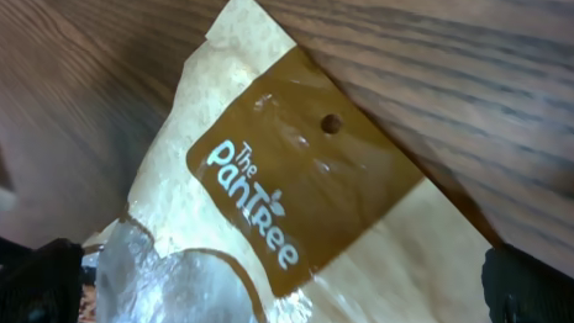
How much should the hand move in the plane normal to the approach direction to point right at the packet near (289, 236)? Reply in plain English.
The alignment correction needed for the packet near (289, 236) in the gripper's own frame is 0.1 centimetres to the left and 3.1 centimetres down.
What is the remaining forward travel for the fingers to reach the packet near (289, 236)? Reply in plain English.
The approach-axis offset between the TCP and the packet near (289, 236) is 4.4 centimetres.
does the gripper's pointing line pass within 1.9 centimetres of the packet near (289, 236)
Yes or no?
No.
